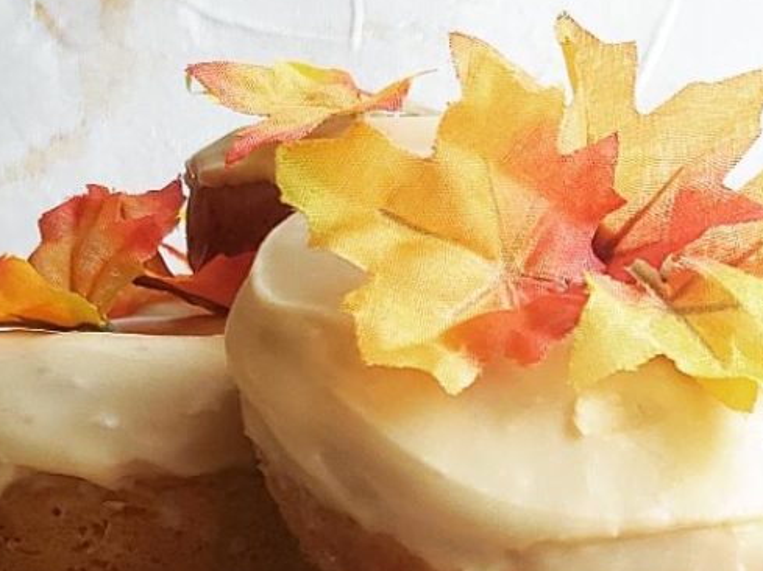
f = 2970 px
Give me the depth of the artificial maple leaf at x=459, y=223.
0.379 m
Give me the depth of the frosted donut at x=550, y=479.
0.371 m
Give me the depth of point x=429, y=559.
0.377 m
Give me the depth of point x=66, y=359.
0.412 m
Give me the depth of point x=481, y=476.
0.371 m
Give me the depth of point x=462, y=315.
0.373 m
